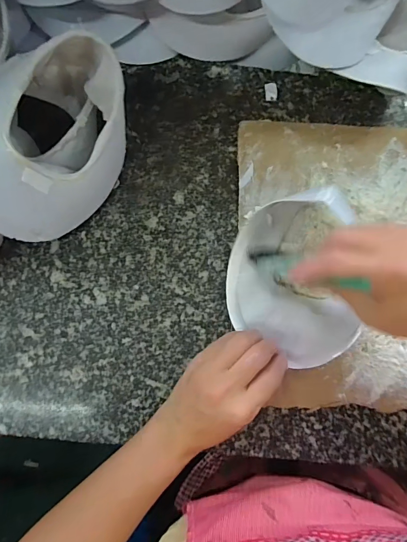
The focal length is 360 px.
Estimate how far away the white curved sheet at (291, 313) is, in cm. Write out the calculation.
Edge pixels: (298, 193), (298, 369)
Real size: about 15.1 cm
Size in the image = 369 - 193 = 176 px
Depth = focal length * real size / size in the image = 360 * 15.1 / 176 = 30.9 cm
